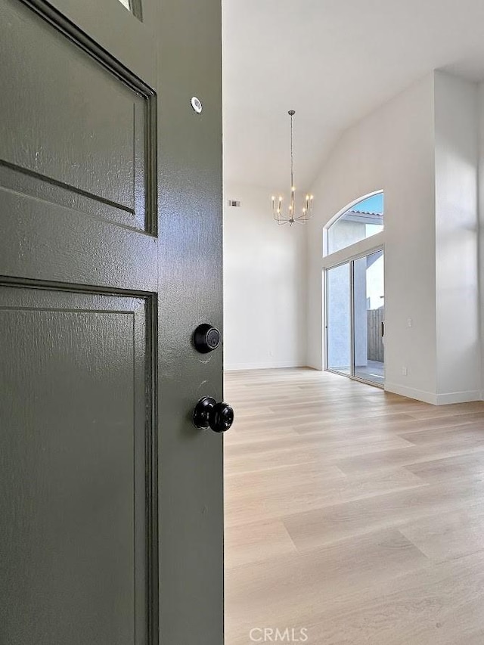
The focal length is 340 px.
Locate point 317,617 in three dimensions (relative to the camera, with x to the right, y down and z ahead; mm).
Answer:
(267, 1048, 1198)

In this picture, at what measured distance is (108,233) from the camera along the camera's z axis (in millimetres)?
489

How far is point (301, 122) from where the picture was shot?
19.0 feet

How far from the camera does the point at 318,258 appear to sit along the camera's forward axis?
7488 millimetres

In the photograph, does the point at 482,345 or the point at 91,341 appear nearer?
the point at 91,341

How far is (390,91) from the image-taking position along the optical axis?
4.82 meters

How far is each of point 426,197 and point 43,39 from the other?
496 centimetres

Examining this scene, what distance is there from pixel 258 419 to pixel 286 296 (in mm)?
4610

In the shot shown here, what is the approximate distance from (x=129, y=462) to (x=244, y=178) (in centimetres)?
779

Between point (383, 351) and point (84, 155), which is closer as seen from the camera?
point (84, 155)

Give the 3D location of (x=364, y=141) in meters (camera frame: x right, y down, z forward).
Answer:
(2.05, -3.04, 5.66)

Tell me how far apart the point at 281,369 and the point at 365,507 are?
18.9ft

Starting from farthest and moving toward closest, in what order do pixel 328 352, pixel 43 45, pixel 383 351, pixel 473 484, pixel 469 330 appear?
1. pixel 328 352
2. pixel 383 351
3. pixel 469 330
4. pixel 473 484
5. pixel 43 45

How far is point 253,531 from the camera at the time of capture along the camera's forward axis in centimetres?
171

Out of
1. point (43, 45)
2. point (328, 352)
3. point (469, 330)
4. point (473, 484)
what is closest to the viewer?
point (43, 45)

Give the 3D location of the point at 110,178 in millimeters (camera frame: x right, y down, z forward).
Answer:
(-197, -215, 503)

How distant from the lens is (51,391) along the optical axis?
1.41 ft

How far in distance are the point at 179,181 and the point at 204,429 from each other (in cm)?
48

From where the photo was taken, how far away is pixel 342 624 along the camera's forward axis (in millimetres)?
1167

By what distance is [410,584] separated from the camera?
4.42 ft

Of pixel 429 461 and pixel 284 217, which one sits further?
pixel 284 217

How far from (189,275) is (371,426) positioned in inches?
130

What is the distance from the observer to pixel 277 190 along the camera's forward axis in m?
7.98
